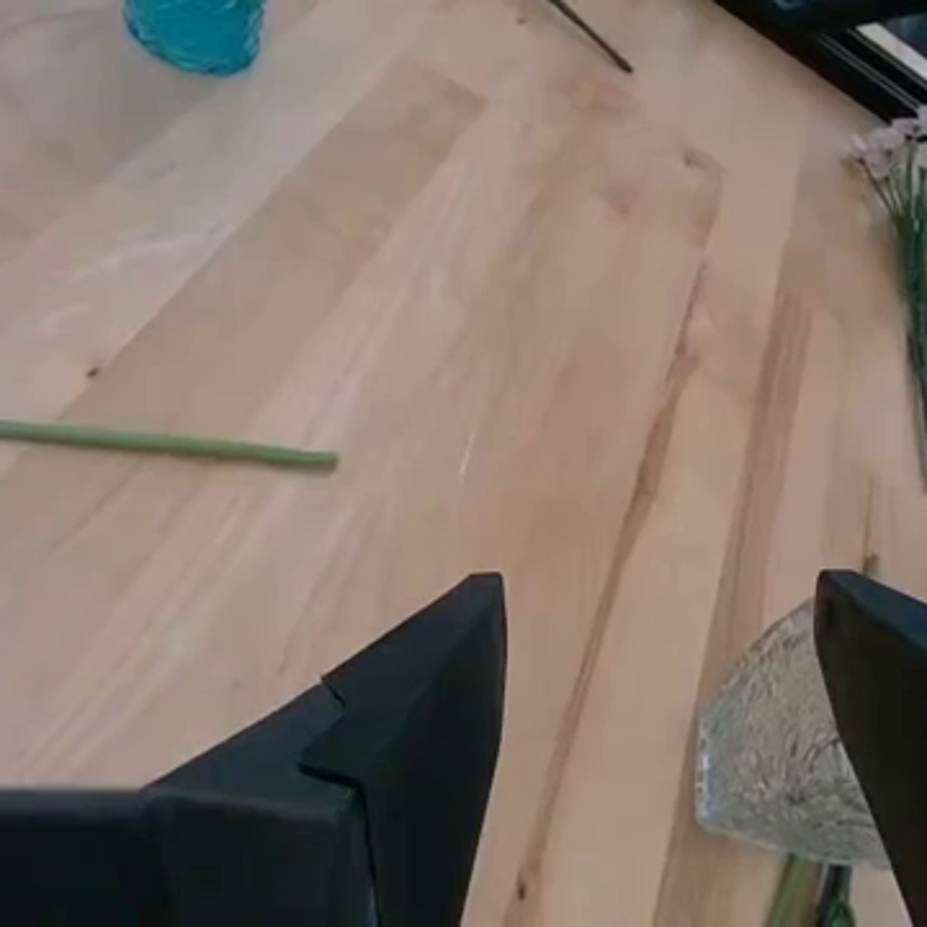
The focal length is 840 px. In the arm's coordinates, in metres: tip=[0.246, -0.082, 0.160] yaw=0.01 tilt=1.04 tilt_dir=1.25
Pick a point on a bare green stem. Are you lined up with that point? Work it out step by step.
Bare green stem: at (45, 431)
Where the gripper would land, going straight down: (320, 845)
Error right in the picture ≈ -0.104 m
Error up in the picture ≈ 0.108 m
Picture right, in the arm's axes = (cos(yaw), sin(yaw)) = (cos(0.01), sin(0.01)) = (1.000, 0.010)
Picture up, in the arm's axes = (-sin(yaw), cos(yaw)) = (-0.010, 1.000)
Move = error right × picture right + error up × picture up = -0.104 × (1.000, 0.010) + 0.108 × (-0.010, 1.000) = (-0.105, 0.107) m
Target = tip + move = (0.246, -0.082) + (-0.105, 0.107) = (0.141, 0.025) m
Length of the move = √((-0.105)² + 0.107²) = 0.150 m
Lined up (within 0.02 m)? 0.150 ≥ 0.02, so no
